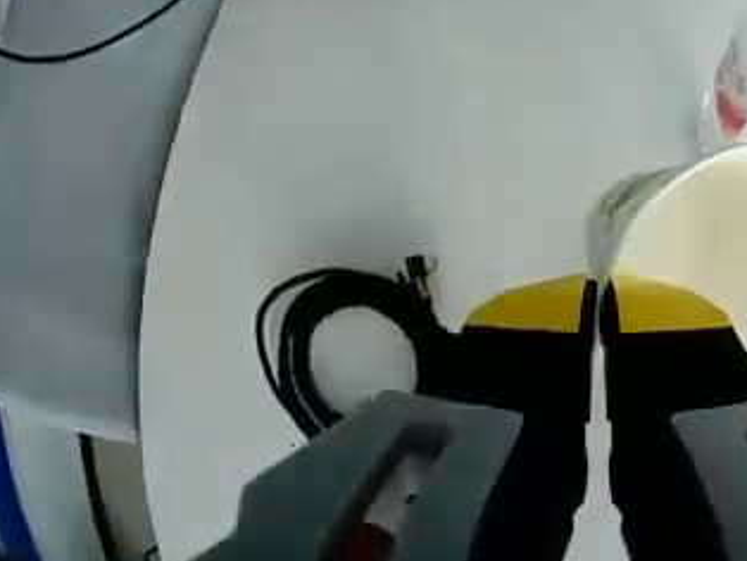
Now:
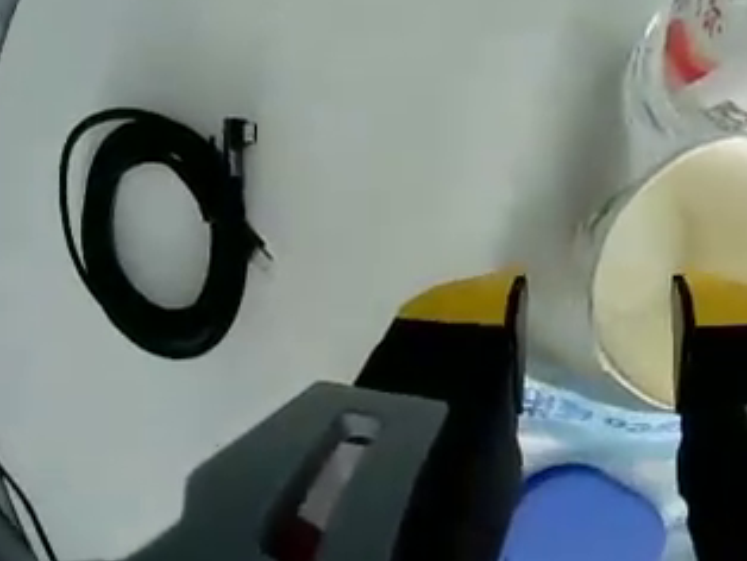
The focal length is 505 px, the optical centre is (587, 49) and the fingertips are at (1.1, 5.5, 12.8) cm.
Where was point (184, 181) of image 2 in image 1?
[381, 313]
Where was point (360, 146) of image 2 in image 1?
[518, 246]
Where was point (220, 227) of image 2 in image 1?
[420, 336]
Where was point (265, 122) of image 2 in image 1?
[439, 252]
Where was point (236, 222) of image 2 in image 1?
[432, 328]
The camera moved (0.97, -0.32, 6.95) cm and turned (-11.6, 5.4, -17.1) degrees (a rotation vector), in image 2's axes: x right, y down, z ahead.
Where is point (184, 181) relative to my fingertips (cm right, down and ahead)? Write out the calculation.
Same point in image 1: (381, 313)
Lens distortion: too large to triangulate
Depth by eye ≈ 14.6 cm
Right of the camera ≈ -16.0 cm
Down from the camera ≈ 5.2 cm
Offset = (right, down, depth) - fingertips = (-16.0, 5.2, 14.6) - (1.1, 5.5, 12.8) = (-17.1, -0.3, 1.8) cm
Would the fingertips close on that exact spot? no
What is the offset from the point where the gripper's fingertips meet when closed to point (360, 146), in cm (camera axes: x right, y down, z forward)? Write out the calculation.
Same point in image 1: (518, 246)
Lens distortion: too large to triangulate
Depth by eye ≈ 17.7 cm
Right of the camera ≈ -8.7 cm
Down from the camera ≈ 3.7 cm
Offset = (right, down, depth) - fingertips = (-8.7, 3.7, 17.7) - (1.1, 5.5, 12.8) = (-9.8, -1.8, 4.9) cm
Would the fingertips close on that exact spot? no
